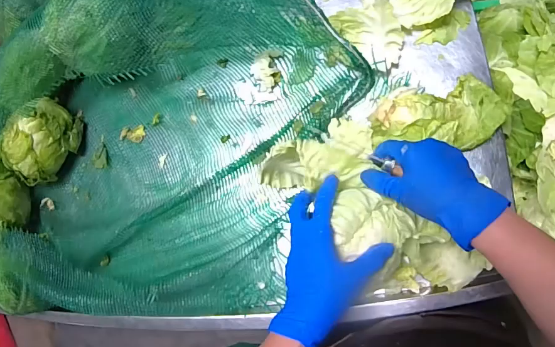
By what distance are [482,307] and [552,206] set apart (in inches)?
10.57

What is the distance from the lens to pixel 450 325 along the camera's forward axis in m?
0.38

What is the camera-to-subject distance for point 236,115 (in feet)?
1.85

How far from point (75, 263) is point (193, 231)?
210 millimetres

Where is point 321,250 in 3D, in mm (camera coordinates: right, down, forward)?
(41, 76, 374)

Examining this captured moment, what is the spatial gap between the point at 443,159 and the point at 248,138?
0.949 feet

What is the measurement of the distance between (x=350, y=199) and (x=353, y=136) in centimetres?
10.0

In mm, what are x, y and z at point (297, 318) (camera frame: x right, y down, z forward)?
(15, 138, 351)

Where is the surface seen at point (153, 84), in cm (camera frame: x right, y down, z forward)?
(-20.8, -14.1, 60.4)

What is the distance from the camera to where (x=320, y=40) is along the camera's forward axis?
52.9 centimetres

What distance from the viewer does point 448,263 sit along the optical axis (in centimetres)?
45.8

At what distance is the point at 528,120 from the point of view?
52.1 centimetres

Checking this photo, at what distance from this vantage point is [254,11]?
530mm

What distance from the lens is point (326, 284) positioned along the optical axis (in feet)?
1.18

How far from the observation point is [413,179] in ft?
1.18

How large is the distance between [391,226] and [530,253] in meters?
0.15

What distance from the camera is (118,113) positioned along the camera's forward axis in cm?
62.0
